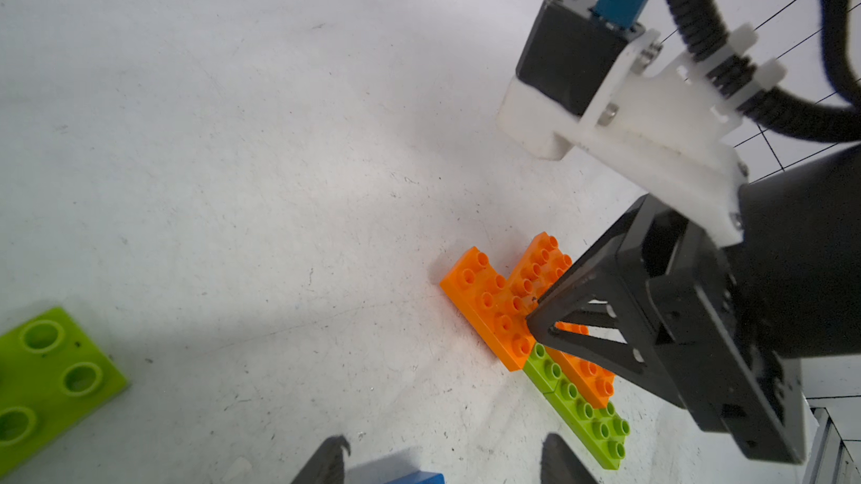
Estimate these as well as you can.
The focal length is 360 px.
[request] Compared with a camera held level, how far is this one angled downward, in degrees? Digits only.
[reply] 48
